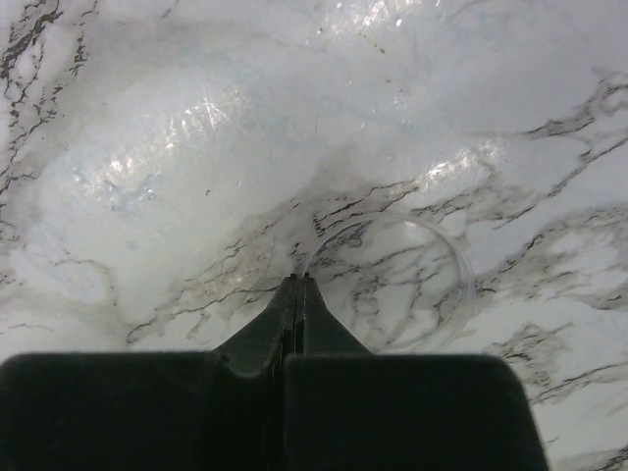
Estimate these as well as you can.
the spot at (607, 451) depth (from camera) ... 18 cm
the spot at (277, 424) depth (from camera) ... 7 cm
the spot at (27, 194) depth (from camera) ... 14 cm
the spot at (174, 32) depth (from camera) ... 12 cm
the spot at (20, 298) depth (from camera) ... 16 cm
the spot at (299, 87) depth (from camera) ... 13 cm
